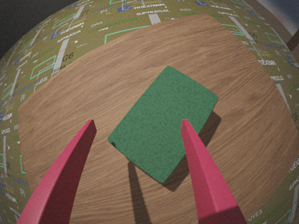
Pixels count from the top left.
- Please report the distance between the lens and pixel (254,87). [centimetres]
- ~15.7 centimetres
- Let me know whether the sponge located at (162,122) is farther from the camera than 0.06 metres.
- Yes
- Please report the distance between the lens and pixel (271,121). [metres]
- ~0.138 metres
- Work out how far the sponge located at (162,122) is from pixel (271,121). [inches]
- ~7.5 inches
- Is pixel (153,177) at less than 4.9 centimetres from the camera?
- No
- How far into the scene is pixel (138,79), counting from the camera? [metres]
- ~0.174 metres
